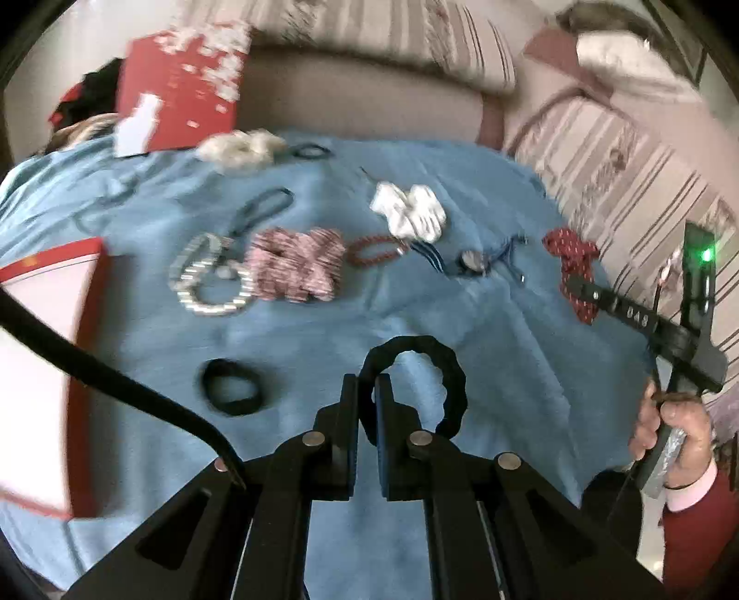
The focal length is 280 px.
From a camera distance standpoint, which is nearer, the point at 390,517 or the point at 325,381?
the point at 390,517

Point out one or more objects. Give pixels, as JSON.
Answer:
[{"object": "open red box", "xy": [55, 296]}, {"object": "black ring", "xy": [444, 369]}]

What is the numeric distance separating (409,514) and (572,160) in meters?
0.727

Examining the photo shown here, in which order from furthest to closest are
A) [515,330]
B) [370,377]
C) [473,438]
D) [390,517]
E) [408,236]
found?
[408,236] → [515,330] → [473,438] → [390,517] → [370,377]

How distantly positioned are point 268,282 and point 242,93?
0.449 meters

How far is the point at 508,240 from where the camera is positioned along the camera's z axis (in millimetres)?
375

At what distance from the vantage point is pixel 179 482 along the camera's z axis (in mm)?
135

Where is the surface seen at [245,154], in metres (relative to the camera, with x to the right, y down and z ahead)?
(-0.169, -0.215, 0.326)

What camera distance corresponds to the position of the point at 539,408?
234mm

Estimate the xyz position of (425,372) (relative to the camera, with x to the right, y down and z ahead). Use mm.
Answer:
(49, 53, 235)

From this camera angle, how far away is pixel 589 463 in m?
0.204

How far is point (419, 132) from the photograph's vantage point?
53.7 centimetres

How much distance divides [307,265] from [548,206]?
587 mm

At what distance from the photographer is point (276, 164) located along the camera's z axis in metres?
0.358

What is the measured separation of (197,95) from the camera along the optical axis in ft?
0.981

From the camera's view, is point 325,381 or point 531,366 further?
point 531,366

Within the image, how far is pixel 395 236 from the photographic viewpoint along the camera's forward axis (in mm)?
323

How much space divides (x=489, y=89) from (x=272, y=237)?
613 millimetres
